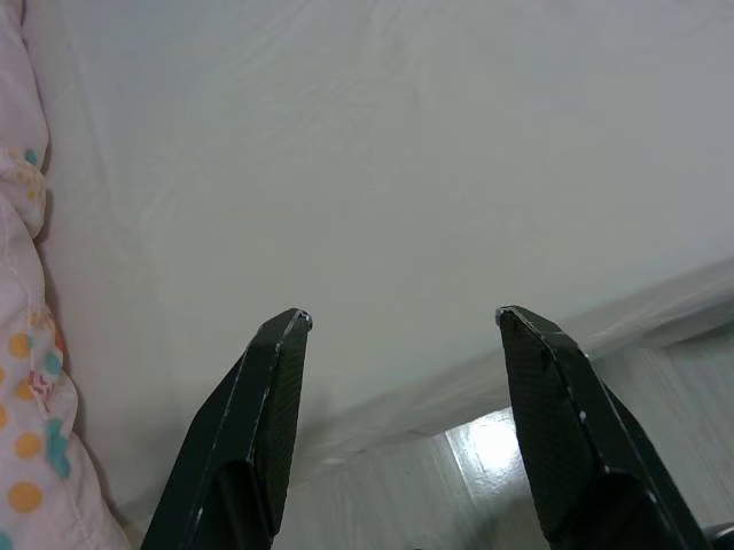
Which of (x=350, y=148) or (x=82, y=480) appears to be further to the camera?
(x=350, y=148)

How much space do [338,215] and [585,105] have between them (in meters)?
0.210

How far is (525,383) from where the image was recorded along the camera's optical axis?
0.096 m

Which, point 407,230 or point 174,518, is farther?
point 407,230

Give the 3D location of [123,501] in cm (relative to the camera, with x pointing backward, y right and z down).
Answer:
(-29.8, -15.9, 15.1)

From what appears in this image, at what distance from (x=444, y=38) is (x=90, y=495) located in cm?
42.2

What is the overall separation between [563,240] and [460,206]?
73 millimetres

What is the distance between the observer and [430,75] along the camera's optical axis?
15.04 inches

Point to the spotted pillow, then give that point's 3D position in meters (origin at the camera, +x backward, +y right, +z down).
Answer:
[29, 379], at (-0.269, -0.198, 0.065)

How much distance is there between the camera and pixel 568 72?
1.220 ft

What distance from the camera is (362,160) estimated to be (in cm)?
35.3

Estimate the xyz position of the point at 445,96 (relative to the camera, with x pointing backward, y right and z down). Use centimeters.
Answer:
(-37.1, 6.2, -13.9)

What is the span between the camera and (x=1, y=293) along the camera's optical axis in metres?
0.279

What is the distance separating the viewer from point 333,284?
0.318 m

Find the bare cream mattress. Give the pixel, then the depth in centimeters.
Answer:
(379, 172), 34.7 centimeters

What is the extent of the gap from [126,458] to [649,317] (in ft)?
1.196

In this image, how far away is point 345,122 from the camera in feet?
1.218

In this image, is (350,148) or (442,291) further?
(350,148)

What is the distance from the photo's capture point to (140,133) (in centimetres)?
39.6
